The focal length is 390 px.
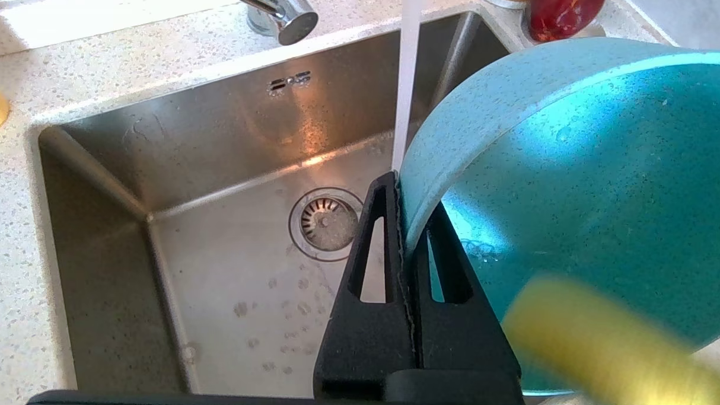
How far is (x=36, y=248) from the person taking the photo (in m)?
0.31

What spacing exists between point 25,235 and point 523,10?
558mm

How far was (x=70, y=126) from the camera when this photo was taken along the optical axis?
37.7 centimetres

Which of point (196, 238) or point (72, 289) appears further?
point (196, 238)

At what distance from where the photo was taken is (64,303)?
0.30 m

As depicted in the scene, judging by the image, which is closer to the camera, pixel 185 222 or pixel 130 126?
pixel 130 126

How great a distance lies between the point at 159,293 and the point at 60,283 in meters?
0.20

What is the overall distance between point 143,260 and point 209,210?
109mm

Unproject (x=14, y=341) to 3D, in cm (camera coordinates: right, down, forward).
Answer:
(-24.8, 10.0, 27.5)

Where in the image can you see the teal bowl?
(573, 181)

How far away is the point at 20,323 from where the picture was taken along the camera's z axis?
281 mm

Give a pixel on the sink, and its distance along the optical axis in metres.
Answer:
[175, 158], 0.478 metres

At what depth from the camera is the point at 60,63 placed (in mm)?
387

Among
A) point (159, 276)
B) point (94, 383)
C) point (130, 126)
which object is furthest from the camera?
point (159, 276)

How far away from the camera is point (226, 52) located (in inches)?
16.23

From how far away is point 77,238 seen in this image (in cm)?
35.9

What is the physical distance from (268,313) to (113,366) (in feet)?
0.65

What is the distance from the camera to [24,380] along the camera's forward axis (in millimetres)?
265

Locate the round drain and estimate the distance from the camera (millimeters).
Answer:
(324, 223), 569 millimeters

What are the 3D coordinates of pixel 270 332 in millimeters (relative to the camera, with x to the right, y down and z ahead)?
(-115, 168, 496)

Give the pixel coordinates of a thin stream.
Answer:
[406,75]
